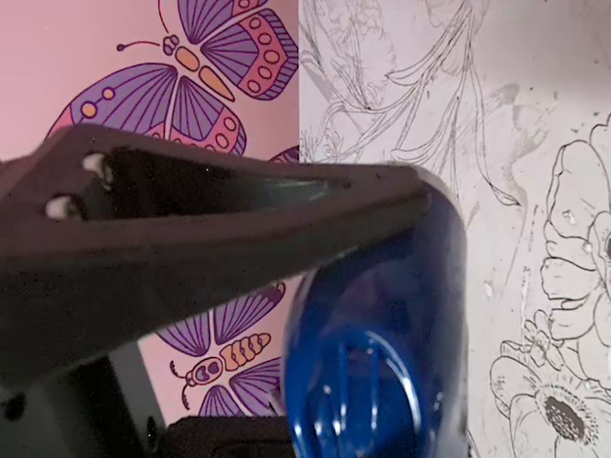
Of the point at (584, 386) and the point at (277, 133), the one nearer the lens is the point at (584, 386).
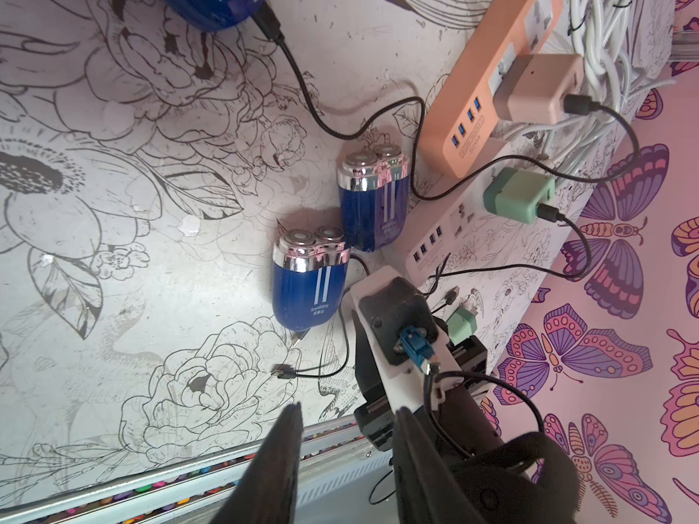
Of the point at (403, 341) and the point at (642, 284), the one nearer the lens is the point at (403, 341).
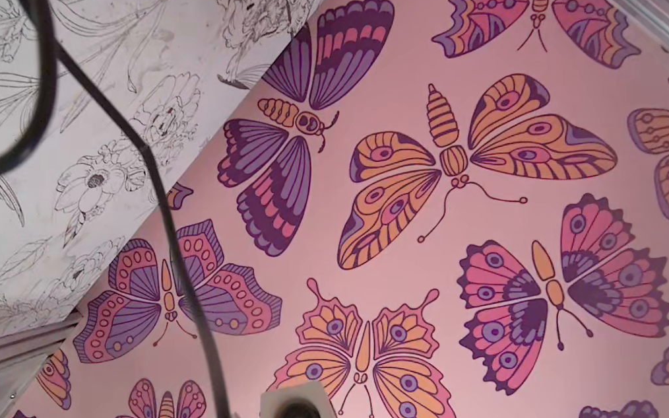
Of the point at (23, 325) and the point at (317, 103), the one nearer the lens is the point at (23, 325).
